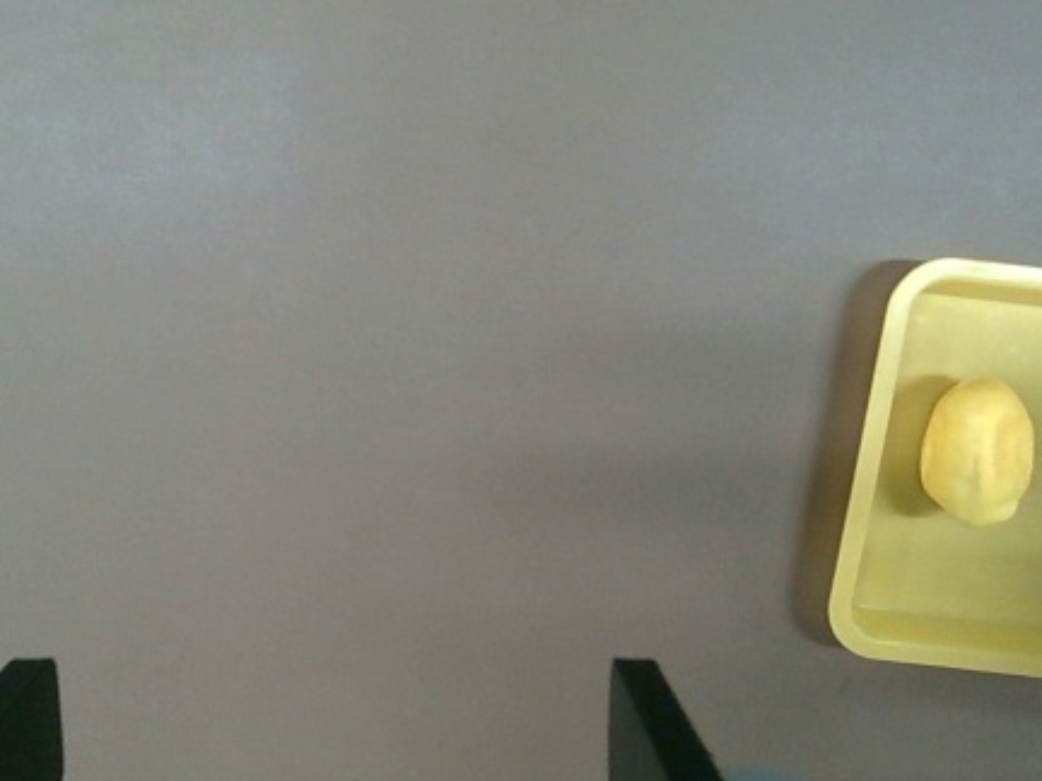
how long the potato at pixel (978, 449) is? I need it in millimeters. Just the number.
90

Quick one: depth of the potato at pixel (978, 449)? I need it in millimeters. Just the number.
570

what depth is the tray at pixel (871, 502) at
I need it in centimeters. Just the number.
59.5

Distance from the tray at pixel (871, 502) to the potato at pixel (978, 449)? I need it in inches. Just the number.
2.7

